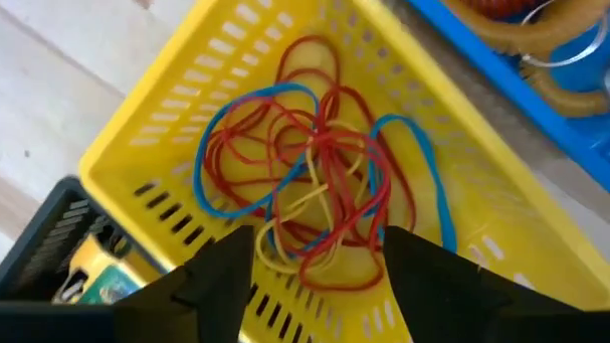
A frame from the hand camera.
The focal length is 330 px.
Along the camera's depth axis, the blue basket at (577, 142) relative to the yellow basket at (142, 147) is closer.
In this picture, the yellow basket at (142, 147) is positioned, with respect to the blue basket at (577, 142), to the left.
